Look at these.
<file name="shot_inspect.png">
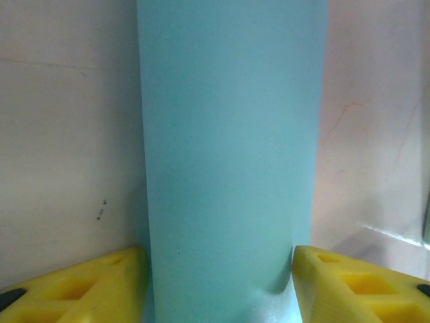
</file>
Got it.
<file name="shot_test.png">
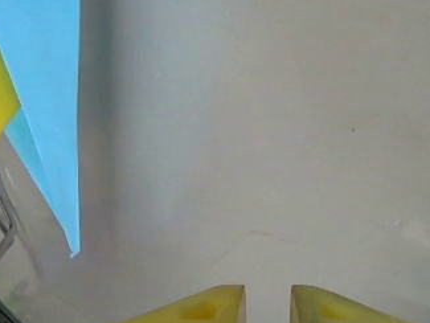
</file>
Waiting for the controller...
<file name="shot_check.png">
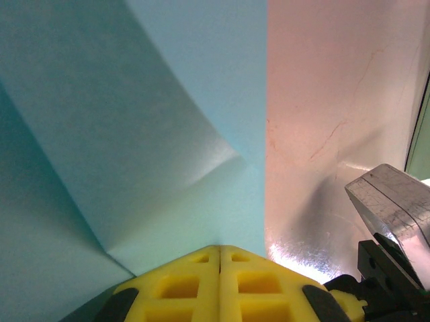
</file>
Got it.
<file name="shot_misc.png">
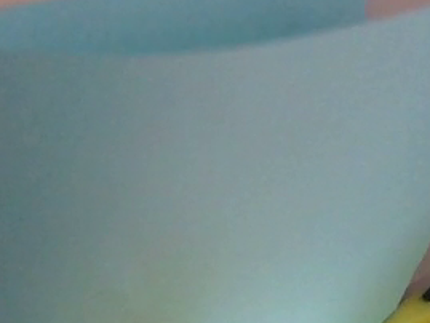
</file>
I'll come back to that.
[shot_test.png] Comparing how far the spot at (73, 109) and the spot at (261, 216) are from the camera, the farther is the spot at (73, 109).
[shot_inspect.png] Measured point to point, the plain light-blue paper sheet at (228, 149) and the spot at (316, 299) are 4.9 centimeters apart.
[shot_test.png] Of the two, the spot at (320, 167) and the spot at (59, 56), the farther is the spot at (59, 56).
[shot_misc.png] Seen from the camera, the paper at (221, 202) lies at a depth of 10.1 centimeters.
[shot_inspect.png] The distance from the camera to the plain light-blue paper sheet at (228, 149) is 7.7 centimeters.
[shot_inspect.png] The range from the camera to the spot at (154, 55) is 7.0 centimeters.
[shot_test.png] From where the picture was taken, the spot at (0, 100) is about 17.8 centimeters away.
